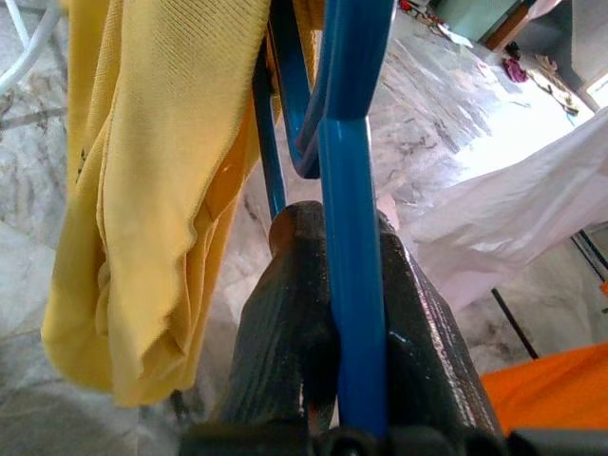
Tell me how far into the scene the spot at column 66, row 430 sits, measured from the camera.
64.9 cm

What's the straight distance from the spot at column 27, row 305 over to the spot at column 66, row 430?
23.4 cm

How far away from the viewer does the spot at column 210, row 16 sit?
8.9 cm

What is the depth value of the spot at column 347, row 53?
6.1 cm

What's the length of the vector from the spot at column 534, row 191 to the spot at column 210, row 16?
64.6 cm

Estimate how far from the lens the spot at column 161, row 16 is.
9.8 cm

